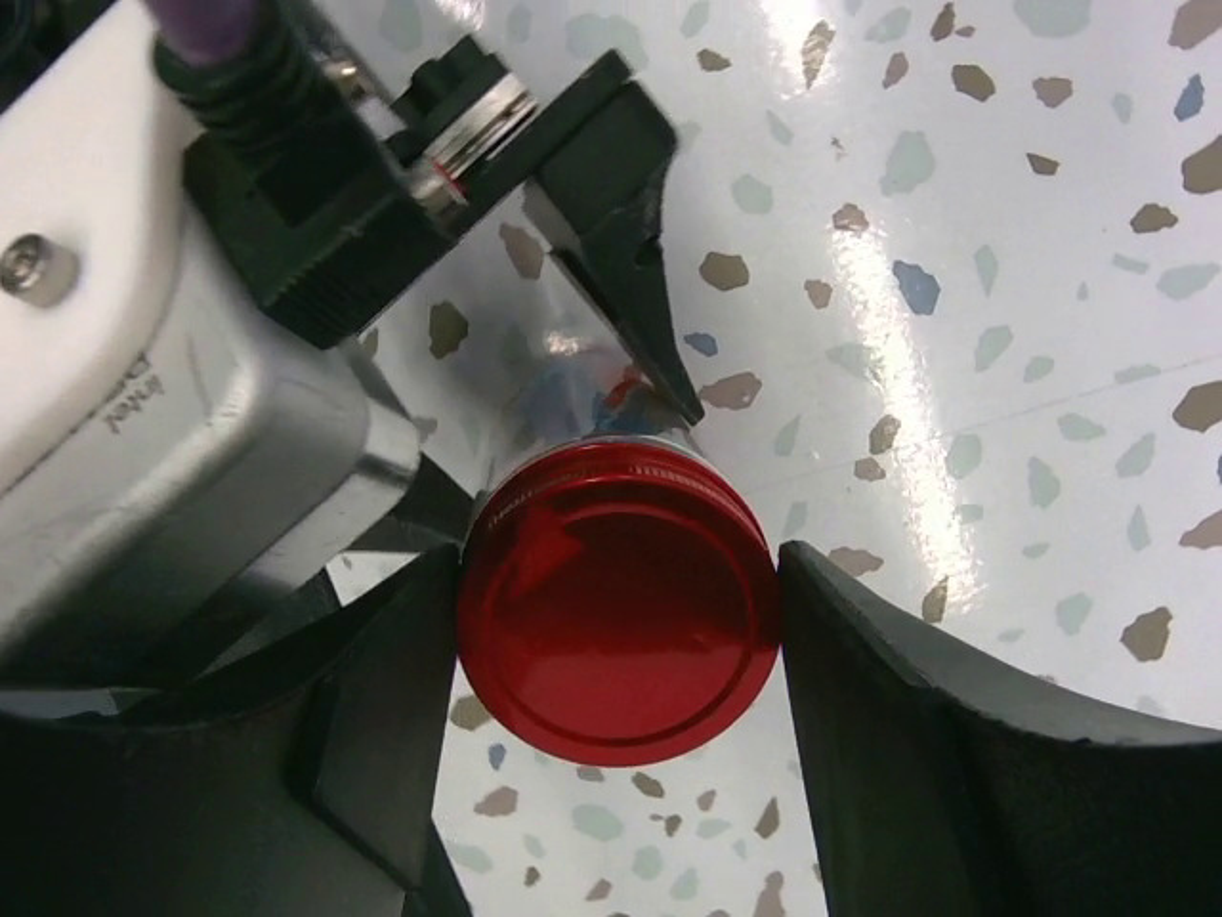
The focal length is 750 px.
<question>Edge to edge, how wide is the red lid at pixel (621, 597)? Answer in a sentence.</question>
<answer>A gripper closing on the red lid at pixel (621, 597) needs an opening of about 0.059 metres.</answer>
